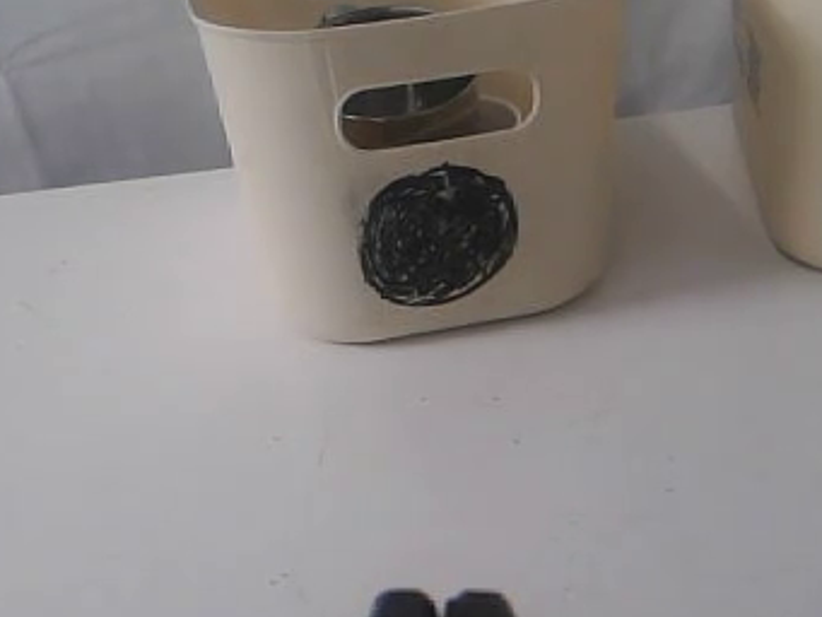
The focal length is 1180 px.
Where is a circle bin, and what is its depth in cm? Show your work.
Location: (415, 234)
Endpoints: (228, 136), (615, 82)
Size in pixels = √((615 − 228)² + (136 − 82)²) = 391 px
Actual size ≈ 15.8 cm
Depth = focal length × actual size / size in pixels = 1180 × 15.8 / 391 = 47.7 cm
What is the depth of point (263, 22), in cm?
65.4
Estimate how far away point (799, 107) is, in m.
0.497
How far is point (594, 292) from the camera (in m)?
0.550
